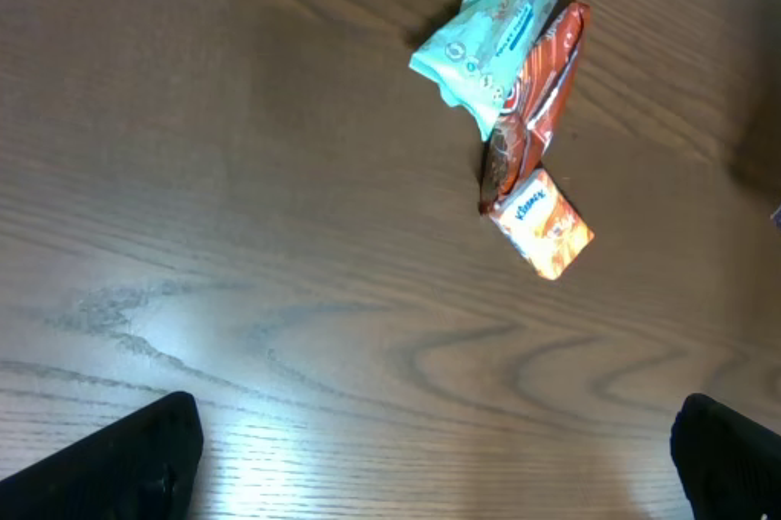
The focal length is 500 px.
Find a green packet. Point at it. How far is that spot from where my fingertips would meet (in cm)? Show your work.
Where the fingertips would meet: pixel (429, 421), depth ≈ 9.5 cm
Green packet: pixel (469, 58), depth ≈ 33.1 cm
Forward = object depth - fingertip depth = 33.1 - 9.5 = 23.6 cm
Right of the fingertips ≈ 2.5 cm
Down from the fingertips ≈ -15.9 cm
Total distance = √(forward² + right² + down²) = √(23.6² + 2.5² + (-15.9)²) = 28.6 cm
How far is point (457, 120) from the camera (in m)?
0.372
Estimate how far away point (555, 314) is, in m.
0.427
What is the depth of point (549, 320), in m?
0.425
